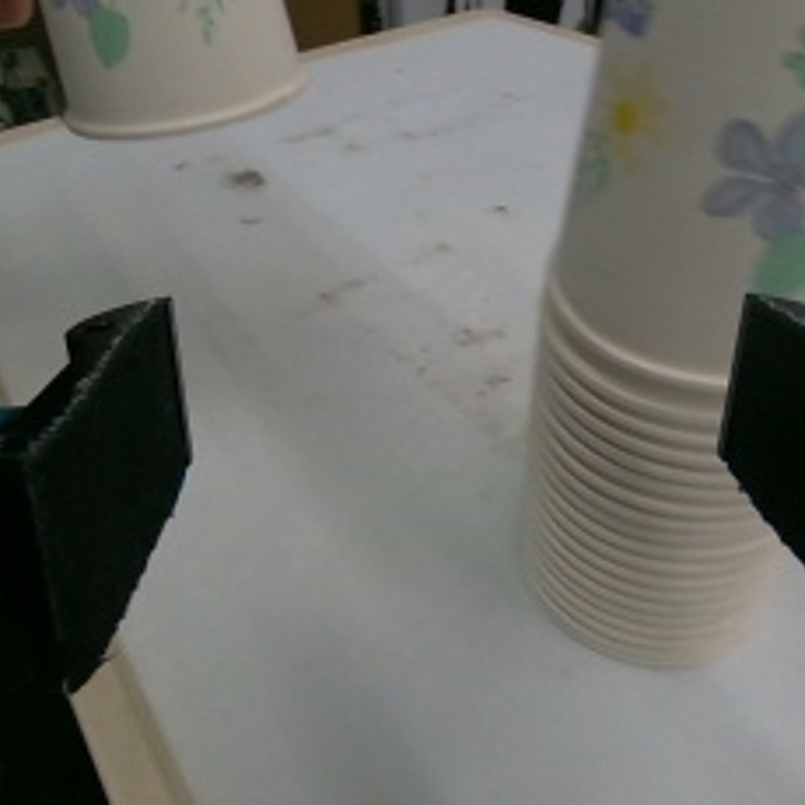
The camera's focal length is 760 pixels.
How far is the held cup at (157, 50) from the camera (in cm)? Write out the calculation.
True size ≈ 6.2 cm
Edges: (54, 50), (295, 50)
Size in pixels = 295 - 54 = 241 px
Depth = focal length · true size / size in pixels = 760 · 6.2 / 241 = 19.6 cm
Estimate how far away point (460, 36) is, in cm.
66.1
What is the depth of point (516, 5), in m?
1.48
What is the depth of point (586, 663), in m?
0.21
